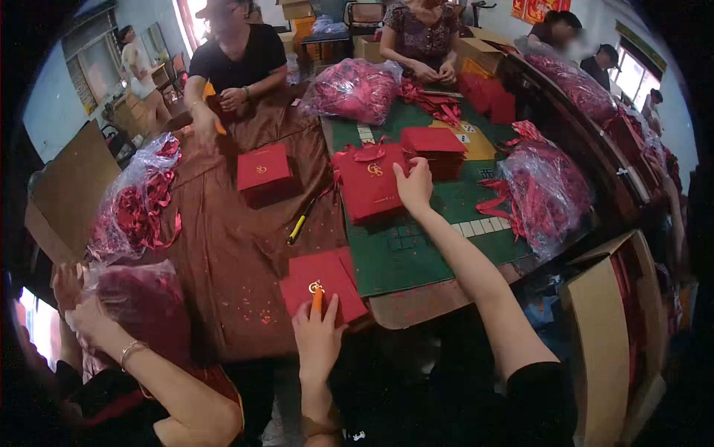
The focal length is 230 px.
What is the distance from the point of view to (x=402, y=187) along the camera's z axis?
1.458 feet

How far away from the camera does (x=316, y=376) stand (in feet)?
1.032

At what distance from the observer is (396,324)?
0.401 m

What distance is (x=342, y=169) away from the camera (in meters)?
0.501

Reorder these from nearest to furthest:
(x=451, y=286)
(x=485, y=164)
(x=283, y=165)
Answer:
(x=451, y=286) < (x=283, y=165) < (x=485, y=164)

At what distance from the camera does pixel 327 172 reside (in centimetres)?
60.4

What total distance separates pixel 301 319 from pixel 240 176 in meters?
0.397

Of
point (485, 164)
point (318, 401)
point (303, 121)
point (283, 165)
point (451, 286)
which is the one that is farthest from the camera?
point (303, 121)

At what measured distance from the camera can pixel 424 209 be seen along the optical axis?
42.1cm

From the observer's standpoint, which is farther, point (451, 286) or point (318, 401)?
point (451, 286)

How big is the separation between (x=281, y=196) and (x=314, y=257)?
196mm

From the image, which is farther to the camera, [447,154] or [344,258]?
[447,154]

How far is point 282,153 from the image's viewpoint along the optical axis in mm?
583

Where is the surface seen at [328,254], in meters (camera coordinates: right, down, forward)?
(-0.061, 0.065, 0.484)

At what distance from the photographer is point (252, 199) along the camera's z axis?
57.0cm

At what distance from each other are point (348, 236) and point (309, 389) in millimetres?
324

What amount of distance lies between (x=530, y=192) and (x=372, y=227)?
43.0 centimetres

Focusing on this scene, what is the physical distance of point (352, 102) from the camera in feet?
2.105

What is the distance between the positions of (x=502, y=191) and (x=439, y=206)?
20.8 centimetres

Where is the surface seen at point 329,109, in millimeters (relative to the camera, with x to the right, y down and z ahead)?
(-90, -379, 682)

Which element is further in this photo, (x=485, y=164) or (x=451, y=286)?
(x=485, y=164)

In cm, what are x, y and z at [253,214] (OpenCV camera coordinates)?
(-26.3, -2.6, 54.4)

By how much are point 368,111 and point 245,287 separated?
59.8 centimetres
